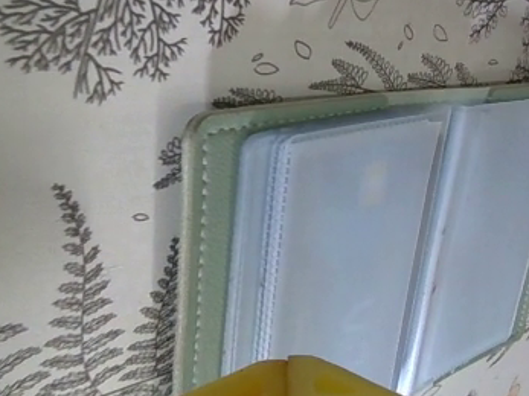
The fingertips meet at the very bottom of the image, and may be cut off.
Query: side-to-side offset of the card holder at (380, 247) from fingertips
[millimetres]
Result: 24 to the right
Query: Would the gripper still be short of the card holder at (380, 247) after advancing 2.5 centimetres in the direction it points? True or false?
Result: true
